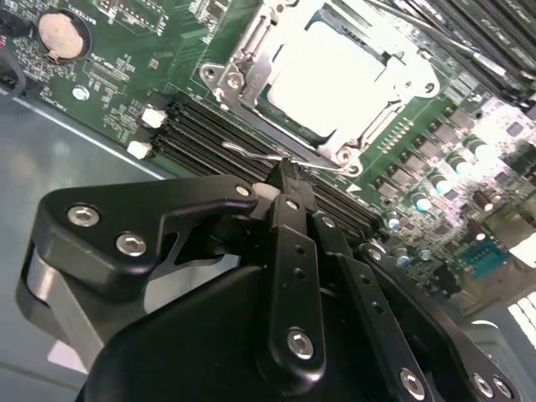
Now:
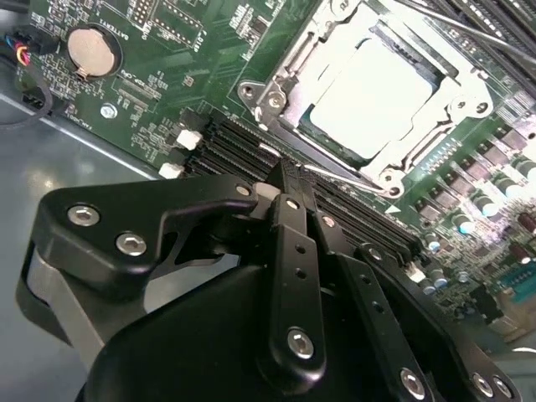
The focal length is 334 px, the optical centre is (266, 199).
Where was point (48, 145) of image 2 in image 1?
[24, 125]
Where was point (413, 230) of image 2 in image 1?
[374, 209]
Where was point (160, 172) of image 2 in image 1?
[128, 150]
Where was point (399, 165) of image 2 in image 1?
[356, 143]
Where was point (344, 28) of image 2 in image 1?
[293, 10]
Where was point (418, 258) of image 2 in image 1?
[378, 235]
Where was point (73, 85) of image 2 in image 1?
[46, 68]
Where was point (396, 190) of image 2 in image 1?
[355, 169]
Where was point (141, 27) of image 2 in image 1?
[107, 12]
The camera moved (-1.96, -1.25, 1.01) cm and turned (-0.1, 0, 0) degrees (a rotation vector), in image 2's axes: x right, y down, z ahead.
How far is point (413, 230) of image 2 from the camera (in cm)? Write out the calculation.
Same point in image 1: (374, 209)
Lens distortion: small
Corrected for the turn = (374, 209) rotated by (0.1, 0, 0) degrees = (374, 208)
Parallax in x = 374 − 413 = -39 px
Pixels from centre = 374 − 266 = 108 px
Depth = (focal length × move right − pixels from centre × move ahead) / parallax = (334 × (-1.96) − 108 × 1.01) / (-39) = (-654.64 − 109.08) / (-39) = -763.72 / (-39) = 19.6 cm
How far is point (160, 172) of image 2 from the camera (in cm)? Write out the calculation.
Same point in image 1: (128, 150)
Lens distortion: small
Corrected for the turn = (128, 150) rotated by (0.1, 0, 0) degrees = (128, 149)
Parallax in x = 128 − 160 = -32 px
Pixels from centre = 128 − 266 = -138 px
Depth = (focal length × move right − pixels from centre × move ahead) / parallax = (334 × (-1.96) − (-138) × 1.01) / (-32) = (-654.64 − (-139.38)) / (-32) = -515.26 / (-32) = 16.1 cm
